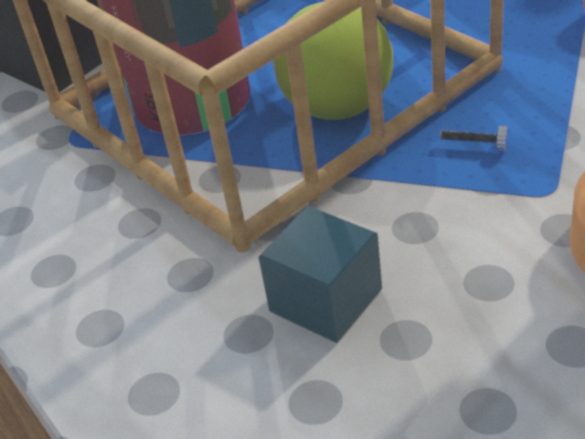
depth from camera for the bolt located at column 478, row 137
0.538 m
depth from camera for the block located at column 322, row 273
0.434 m
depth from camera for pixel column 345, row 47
0.534 m
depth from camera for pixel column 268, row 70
0.625 m
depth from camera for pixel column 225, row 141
0.458 m
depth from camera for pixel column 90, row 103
0.566 m
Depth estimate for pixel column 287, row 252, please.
0.446 m
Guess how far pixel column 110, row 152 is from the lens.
0.567 m
